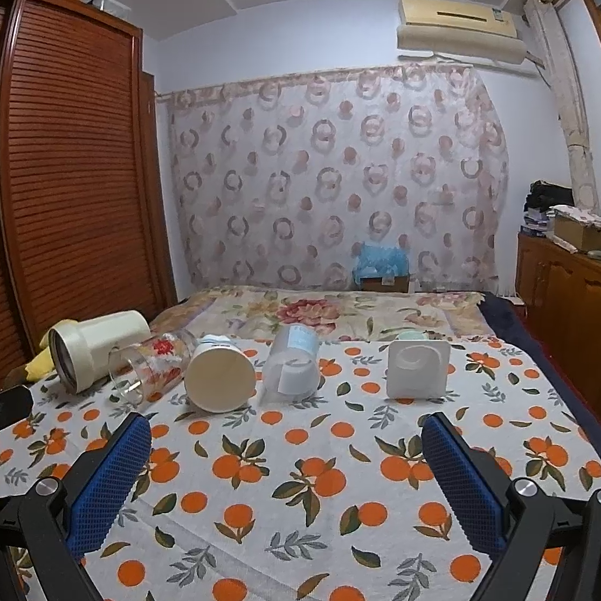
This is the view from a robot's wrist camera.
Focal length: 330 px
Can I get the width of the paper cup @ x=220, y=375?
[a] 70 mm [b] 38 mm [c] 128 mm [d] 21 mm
a
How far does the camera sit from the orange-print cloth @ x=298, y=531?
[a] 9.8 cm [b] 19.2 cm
b
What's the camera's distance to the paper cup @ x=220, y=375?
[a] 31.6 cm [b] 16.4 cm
a
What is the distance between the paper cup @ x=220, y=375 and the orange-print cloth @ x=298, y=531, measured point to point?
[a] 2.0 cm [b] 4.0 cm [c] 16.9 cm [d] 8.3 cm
c
